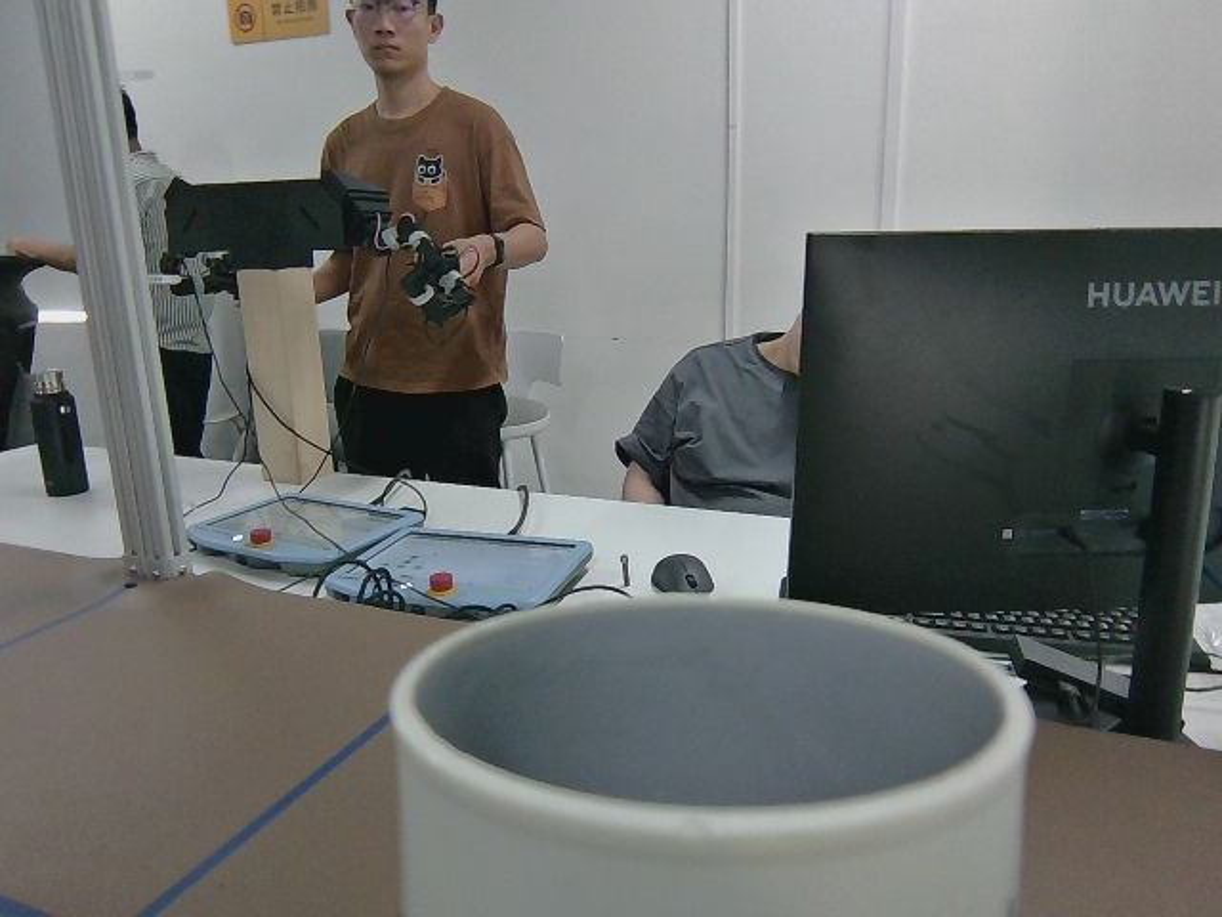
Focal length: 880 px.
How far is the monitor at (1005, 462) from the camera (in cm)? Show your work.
True span ≈ 31.4 cm
Edges: (1005, 232), (1005, 610)
Span in pixels = 610 - 232 = 378 px
Distance from the camera = focal length × true span / span in pixels = 880 × 31.4 / 378 = 73.1 cm
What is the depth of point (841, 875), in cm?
9.3
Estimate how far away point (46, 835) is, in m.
0.540
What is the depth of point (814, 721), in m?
0.152
